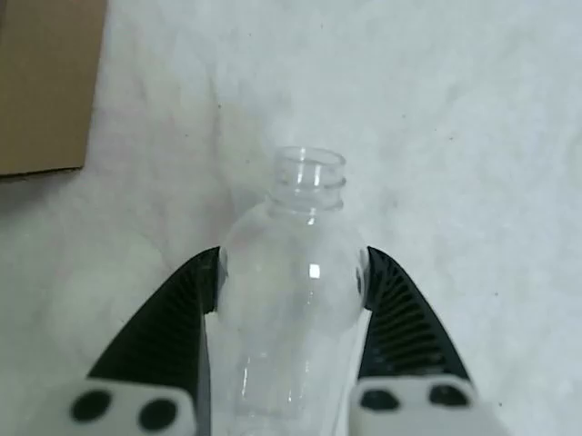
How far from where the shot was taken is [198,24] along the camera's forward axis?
15.7 centimetres

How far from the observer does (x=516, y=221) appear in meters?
0.161

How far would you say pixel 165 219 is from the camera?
0.165m

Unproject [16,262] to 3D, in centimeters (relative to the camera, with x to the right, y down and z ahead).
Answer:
(-11.5, 1.8, 16.7)

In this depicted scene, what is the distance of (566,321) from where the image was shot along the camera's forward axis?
163mm

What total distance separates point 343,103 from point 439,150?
0.137 ft

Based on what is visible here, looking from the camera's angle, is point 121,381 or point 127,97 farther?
point 127,97

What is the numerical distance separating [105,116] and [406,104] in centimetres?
11.8

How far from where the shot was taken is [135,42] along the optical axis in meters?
0.159

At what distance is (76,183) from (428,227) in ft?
0.459

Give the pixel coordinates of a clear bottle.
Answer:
[309,194]

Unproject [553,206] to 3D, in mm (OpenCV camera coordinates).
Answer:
(99, -5, 160)

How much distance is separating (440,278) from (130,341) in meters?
0.117

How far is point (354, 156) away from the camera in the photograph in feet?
0.526

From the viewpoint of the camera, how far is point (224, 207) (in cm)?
16.5

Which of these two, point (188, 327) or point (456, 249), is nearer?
point (188, 327)

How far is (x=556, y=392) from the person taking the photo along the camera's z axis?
0.164m
